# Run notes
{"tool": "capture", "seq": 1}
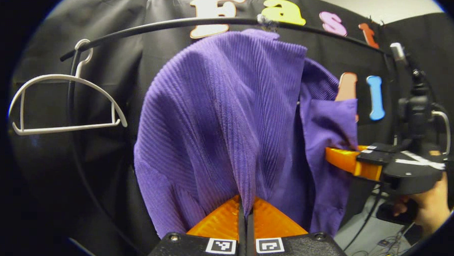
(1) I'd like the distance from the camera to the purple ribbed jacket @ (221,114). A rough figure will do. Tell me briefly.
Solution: Roughly 110 millimetres from the viewpoint.
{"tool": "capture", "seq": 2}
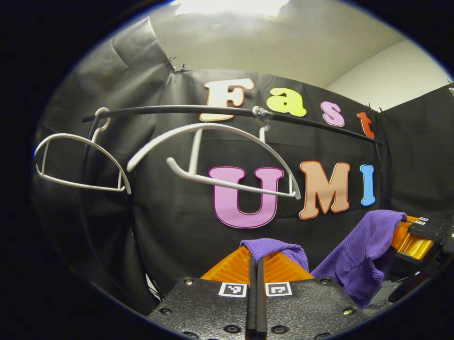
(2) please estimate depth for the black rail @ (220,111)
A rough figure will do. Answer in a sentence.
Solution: It's roughly 258 millimetres from the lens.
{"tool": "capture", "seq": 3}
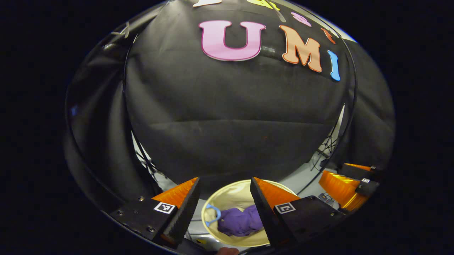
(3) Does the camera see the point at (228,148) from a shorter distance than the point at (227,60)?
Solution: nope
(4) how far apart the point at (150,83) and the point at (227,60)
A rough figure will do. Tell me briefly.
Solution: About 327 millimetres.
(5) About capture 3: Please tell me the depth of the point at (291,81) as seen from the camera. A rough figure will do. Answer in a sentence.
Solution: It's 428 millimetres away.
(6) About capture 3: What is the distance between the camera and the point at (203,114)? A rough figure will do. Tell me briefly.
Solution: Close to 447 millimetres.
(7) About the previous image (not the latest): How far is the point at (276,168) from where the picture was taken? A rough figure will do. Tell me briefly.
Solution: Roughly 612 millimetres.
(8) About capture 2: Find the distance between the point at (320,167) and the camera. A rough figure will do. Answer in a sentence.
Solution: The depth is 581 millimetres.
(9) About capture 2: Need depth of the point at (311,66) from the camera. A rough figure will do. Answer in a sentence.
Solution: It's 1397 millimetres away.
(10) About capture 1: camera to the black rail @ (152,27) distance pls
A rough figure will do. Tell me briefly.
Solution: 189 millimetres or so.
